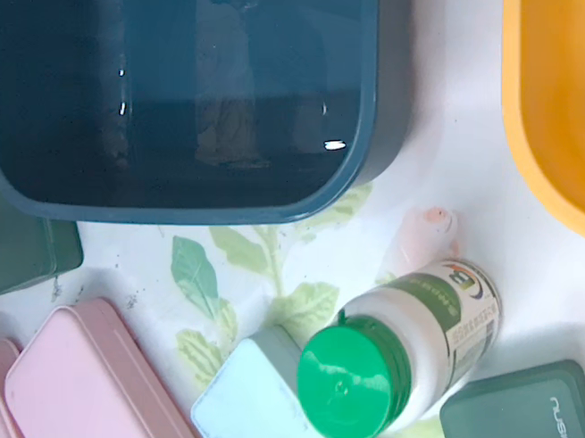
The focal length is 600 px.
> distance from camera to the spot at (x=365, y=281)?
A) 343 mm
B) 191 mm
A)
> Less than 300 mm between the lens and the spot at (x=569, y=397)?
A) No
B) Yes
B)
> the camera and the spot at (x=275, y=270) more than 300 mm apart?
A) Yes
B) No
A)
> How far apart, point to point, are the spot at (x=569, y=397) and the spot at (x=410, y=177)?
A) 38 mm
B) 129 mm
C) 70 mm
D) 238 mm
B)
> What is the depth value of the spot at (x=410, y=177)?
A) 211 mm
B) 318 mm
B)
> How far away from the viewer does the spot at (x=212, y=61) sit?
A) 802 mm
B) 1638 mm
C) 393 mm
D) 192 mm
C)
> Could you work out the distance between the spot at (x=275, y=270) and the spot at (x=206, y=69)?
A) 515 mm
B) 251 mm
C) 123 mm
C)
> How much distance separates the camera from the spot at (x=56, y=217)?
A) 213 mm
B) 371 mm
B)
